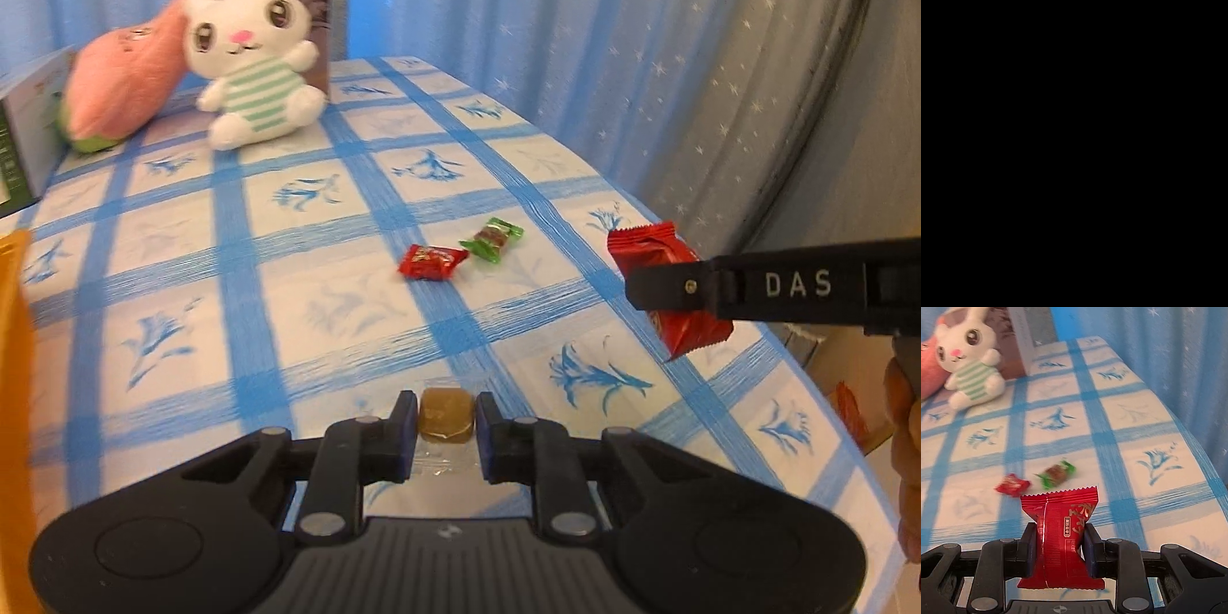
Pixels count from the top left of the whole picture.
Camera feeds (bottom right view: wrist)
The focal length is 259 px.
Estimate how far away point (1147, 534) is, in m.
0.232
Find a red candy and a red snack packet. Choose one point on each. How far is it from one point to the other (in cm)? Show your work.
Red candy: at (1012, 485), depth ≈ 28.9 cm
Red snack packet: at (1062, 536), depth ≈ 12.7 cm
Difference across the image ≈ 5.7 cm
Depth difference = 28.9 - 12.7 = 16.2 cm
Distance = sqrt(difference across the image^2 + depth difference^2) = sqrt(5.7^2 + 16.2^2) = 17.2 cm
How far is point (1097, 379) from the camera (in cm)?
44.3
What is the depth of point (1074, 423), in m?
0.364
